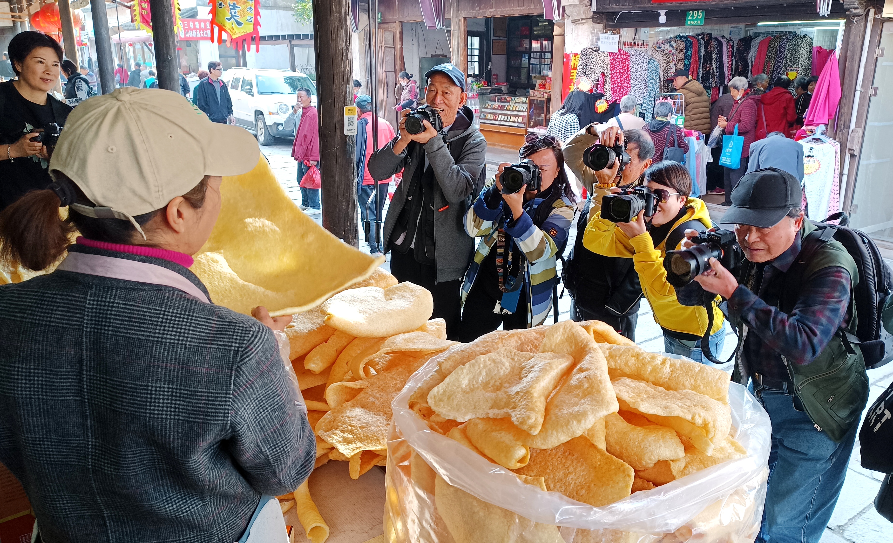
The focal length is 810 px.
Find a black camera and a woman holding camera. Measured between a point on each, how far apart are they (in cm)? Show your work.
Black camera: at (702, 257), depth ≈ 216.1 cm
Woman holding camera: at (518, 241), depth ≈ 279.9 cm
Difference across the image ≈ 43.7 cm
Depth difference = 279.9 - 216.1 = 63.8 cm
Straight-line distance = sqrt(difference across the image^2 + depth difference^2) = sqrt(43.7^2 + 63.8^2) = 77.3 cm
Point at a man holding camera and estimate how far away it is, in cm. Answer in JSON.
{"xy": [434, 191], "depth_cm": 305.1}
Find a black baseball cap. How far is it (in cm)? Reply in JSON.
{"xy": [763, 198], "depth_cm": 211.9}
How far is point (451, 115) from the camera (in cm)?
308.2
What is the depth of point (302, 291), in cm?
161.2
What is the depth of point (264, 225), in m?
1.694
